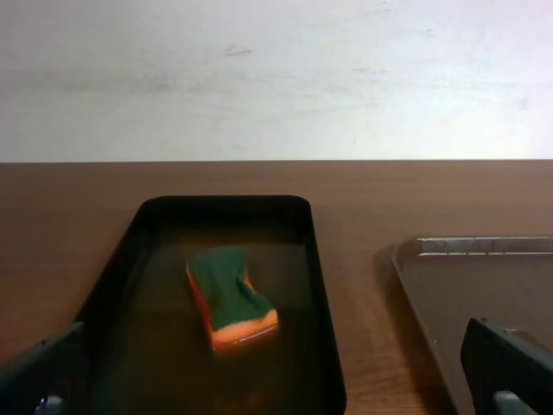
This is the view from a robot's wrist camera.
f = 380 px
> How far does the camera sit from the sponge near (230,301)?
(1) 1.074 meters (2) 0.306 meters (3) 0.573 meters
2
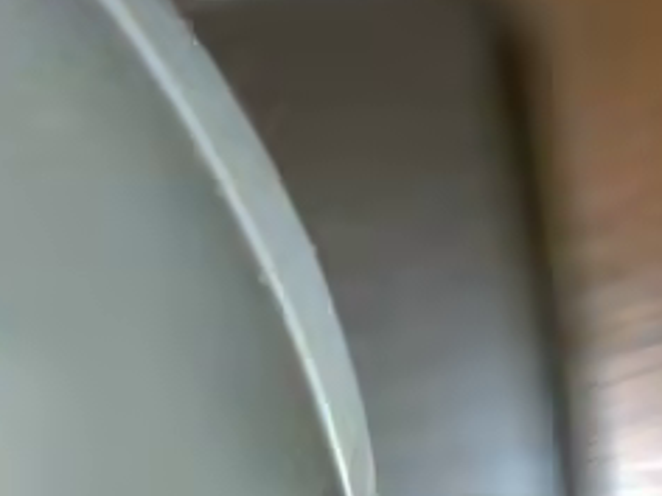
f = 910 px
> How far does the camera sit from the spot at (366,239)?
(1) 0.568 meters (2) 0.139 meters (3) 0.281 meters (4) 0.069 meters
3
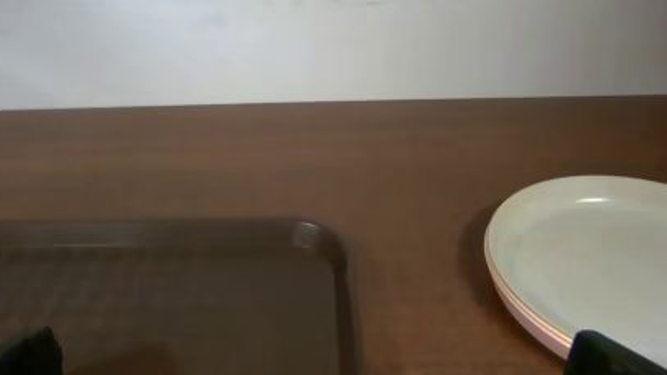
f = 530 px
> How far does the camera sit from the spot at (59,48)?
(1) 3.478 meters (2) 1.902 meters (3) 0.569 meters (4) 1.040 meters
3
